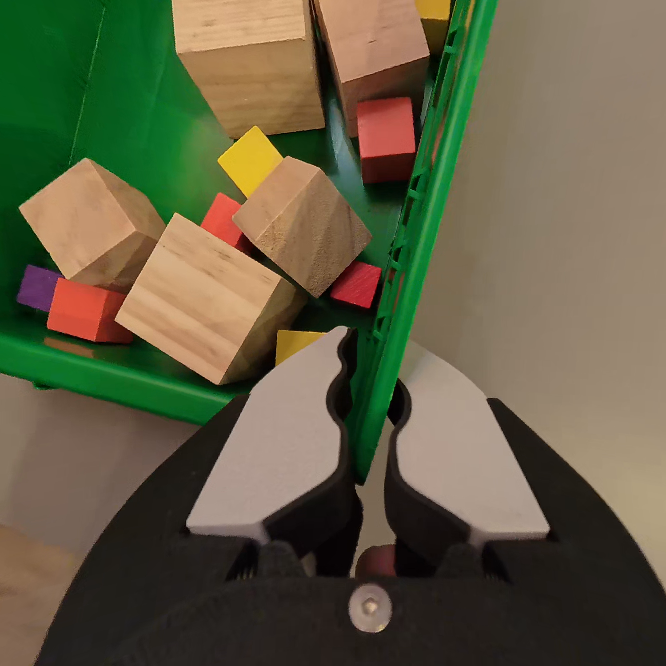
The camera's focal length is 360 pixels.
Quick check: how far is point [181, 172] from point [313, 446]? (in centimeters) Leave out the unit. 18.0
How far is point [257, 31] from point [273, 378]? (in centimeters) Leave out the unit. 13.5
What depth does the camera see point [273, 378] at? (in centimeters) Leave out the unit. 10.1
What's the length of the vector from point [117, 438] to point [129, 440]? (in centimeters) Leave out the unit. 0.7
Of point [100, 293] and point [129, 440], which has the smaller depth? point [100, 293]
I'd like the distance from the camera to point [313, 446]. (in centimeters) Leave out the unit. 7.8
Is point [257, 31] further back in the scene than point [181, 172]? no
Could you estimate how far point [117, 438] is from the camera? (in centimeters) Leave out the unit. 21.0
